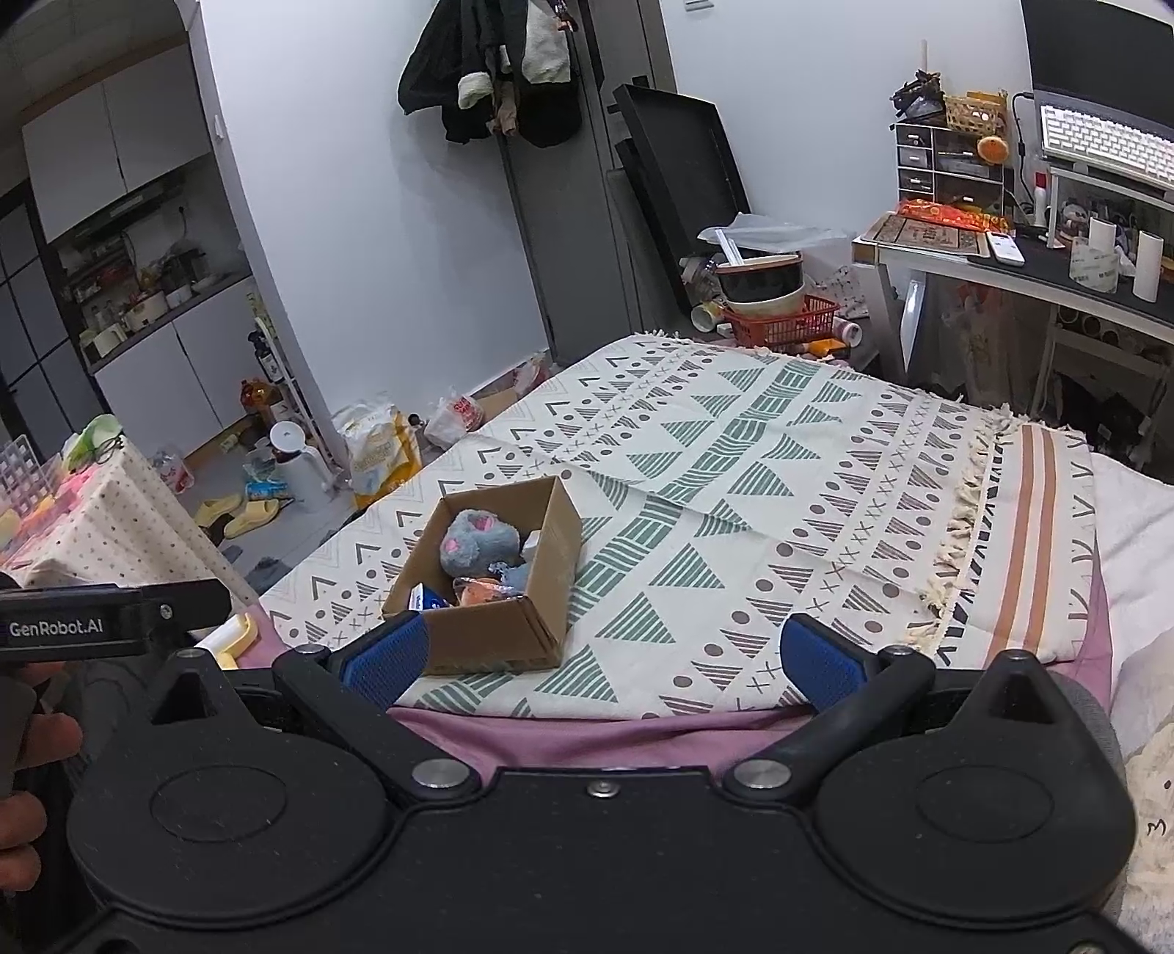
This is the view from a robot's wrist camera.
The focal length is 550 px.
Side to side, the width of the plush near (478,541) is about 8.6 centimetres.
The distance from the camera to the patterned bedspread near (739,488) comes out to 63.2 centimetres.
The depth of the box near (519,634) is 45.6 centimetres.
Of the plush near (478,541) and the red basket near (813,323), nearest the camera position is the plush.
